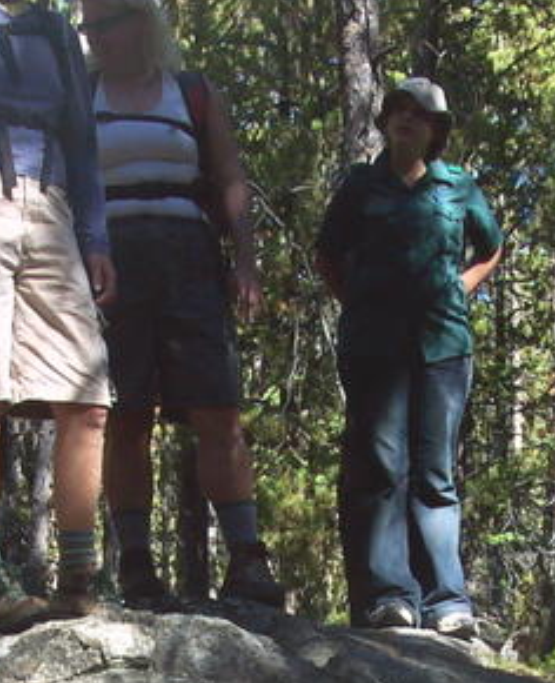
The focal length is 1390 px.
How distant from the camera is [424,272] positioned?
551cm

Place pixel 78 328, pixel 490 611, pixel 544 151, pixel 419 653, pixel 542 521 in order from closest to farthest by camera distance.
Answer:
pixel 78 328 < pixel 419 653 < pixel 490 611 < pixel 544 151 < pixel 542 521

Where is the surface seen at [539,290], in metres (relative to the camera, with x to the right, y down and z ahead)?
(2.77, -0.53, 14.83)

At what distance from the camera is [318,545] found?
29.7ft

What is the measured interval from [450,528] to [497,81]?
8.48m

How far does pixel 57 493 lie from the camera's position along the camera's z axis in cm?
415

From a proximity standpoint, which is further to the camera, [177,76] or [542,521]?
[542,521]

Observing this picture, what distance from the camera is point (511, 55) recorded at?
44.6 ft

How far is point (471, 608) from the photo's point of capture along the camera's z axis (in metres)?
5.65

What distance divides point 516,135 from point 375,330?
27.7 feet

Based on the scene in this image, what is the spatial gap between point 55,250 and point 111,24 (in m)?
0.99

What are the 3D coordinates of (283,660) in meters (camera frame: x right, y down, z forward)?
(0.02, 0.98, 4.25)

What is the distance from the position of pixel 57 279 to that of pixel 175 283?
2.24 ft

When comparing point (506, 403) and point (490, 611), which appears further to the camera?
point (506, 403)

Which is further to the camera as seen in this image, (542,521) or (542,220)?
(542,521)

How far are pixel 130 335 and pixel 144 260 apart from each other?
0.88 feet

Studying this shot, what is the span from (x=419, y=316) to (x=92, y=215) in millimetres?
1675

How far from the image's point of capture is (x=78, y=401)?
13.6 ft

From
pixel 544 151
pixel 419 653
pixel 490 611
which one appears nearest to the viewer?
pixel 419 653

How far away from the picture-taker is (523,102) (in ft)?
45.5

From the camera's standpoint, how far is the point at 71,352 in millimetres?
4155

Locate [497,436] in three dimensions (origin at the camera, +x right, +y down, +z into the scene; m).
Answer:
(2.93, 1.27, 18.64)

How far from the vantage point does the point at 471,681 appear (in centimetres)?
472
